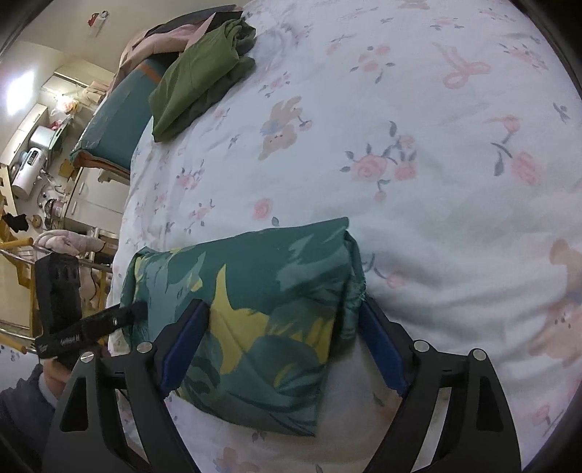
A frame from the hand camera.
[request] Please determine how far apart point (163, 158) and point (427, 314) are. In m, please. Return JSON.
[reply] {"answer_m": 0.480}
[request] What distance is point (163, 158) from the camera at? In m, please. Return JSON.
[reply] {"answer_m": 0.389}
[request] Taking 0.04 metres as the threshold, is point (427, 314) beyond it from the camera? Return JSON.
[reply] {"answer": true}
[request] How far away from the viewer does point (266, 255) sit? In m, please. Return JSON.
[reply] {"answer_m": 0.107}
[request] What's the range from the camera to point (311, 347)? In m, please. Return JSON.
[reply] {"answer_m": 0.094}
[request] Can you measure point (311, 347) to point (255, 414)? In m, please. Return JSON.
[reply] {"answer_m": 0.051}
[request] Is the camera closer to point (185, 69) than to point (417, 169)? Return JSON.
[reply] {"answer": false}
